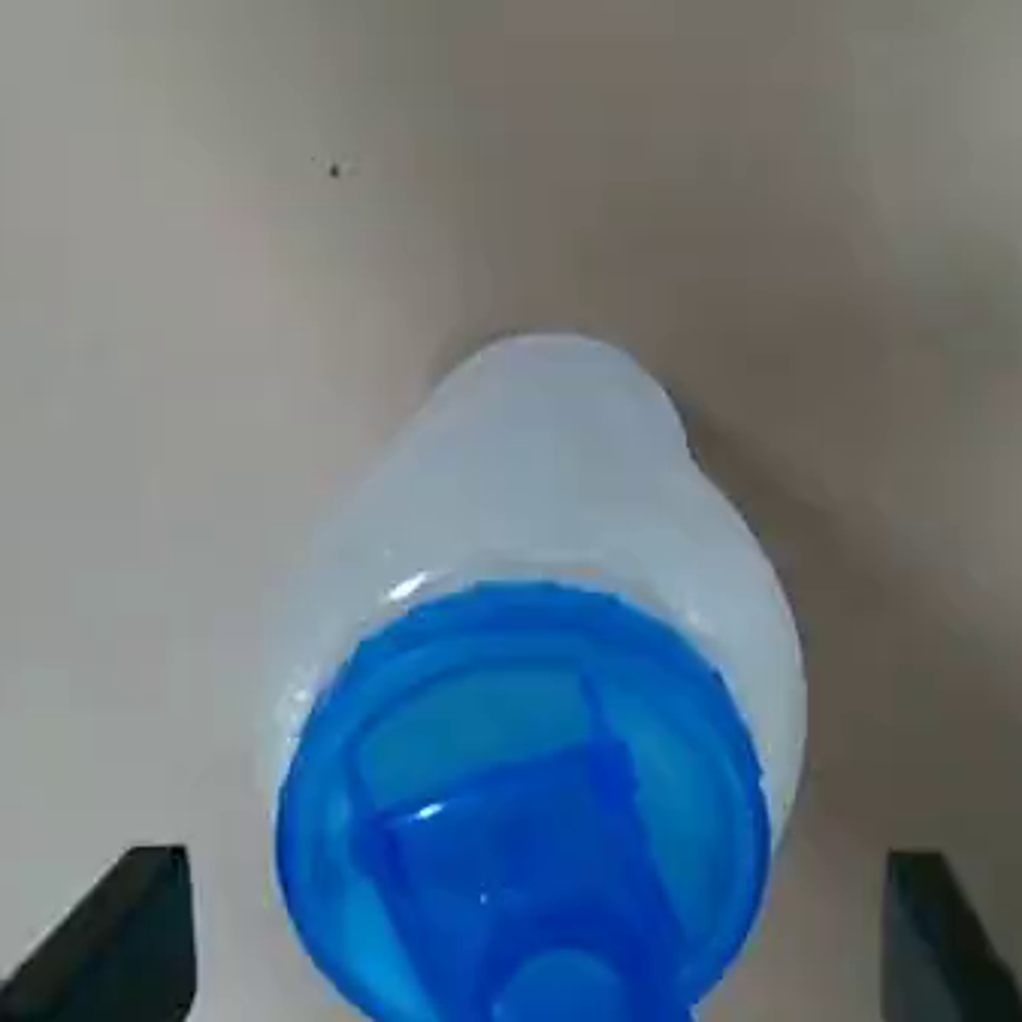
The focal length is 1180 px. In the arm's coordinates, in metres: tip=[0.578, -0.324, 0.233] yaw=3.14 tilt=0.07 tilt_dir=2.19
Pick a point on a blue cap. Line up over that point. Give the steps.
Blue cap: pixel (518, 845)
Spot straight below the gripper: (544, 868)
Gap right in the picture ~ -0.003 m
Gap up in the picture ~ 0.013 m
Picture right, in the arm's axes = (cos(yaw), sin(yaw)) = (cos(3.14), sin(3.14)) = (-1.000, 0.002)
Picture up, in the arm's axes = (-sin(yaw), cos(yaw)) = (-0.002, -1.000)
Move = gap right * picture right + gap up * picture up = -0.003 * (-1.000, 0.002) + 0.013 * (-0.002, -1.000) = (0.003, -0.013) m
New position = tip + move = (0.578, -0.324) + (0.003, -0.013) = (0.581, -0.337) m
Distance to move = sqrt(0.003**2 + (-0.013)**2) = 0.013 m
Already lined up (within 0.02 m)? 0.013 < 0.02, so yes
